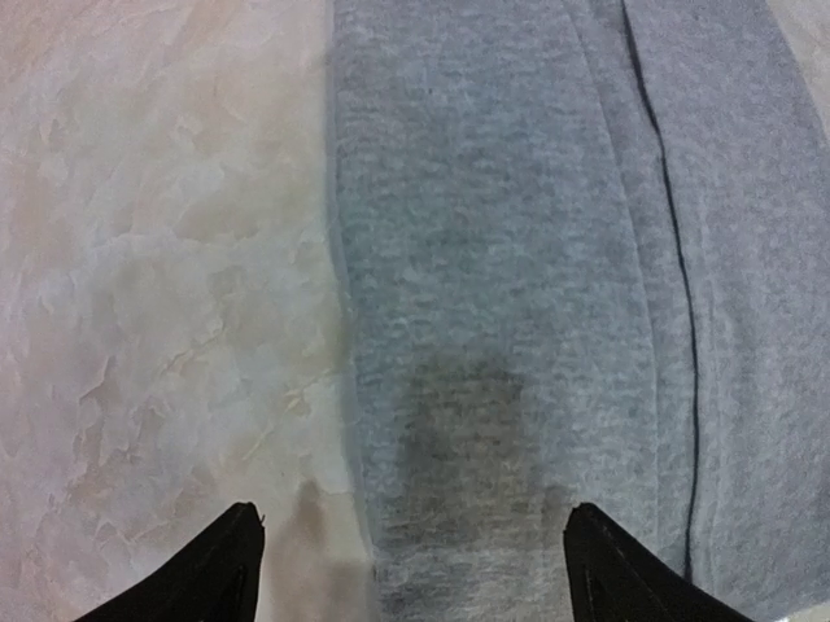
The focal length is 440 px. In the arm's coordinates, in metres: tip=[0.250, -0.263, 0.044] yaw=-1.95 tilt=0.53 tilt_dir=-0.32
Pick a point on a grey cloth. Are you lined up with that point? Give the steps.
Grey cloth: at (584, 184)
Spot straight below the gripper: (418, 481)
Error right in the picture: about 0.057 m
Error up in the picture: about 0.098 m
Picture right, in the arm's axes = (cos(yaw), sin(yaw)) = (cos(-1.95), sin(-1.95)) = (-0.370, -0.929)
Picture up, in the arm's axes = (-sin(yaw), cos(yaw)) = (0.929, -0.370)
Move = error right * picture right + error up * picture up = 0.057 * (-0.370, -0.929) + 0.098 * (0.929, -0.370) = (0.070, -0.089) m
New position = tip + move = (0.250, -0.263) + (0.070, -0.089) = (0.320, -0.352) m
Distance to move = sqrt(0.070^2 + (-0.089)^2) = 0.113 m
Lined up (within 0.02 m)? 0.113 >= 0.02, so no
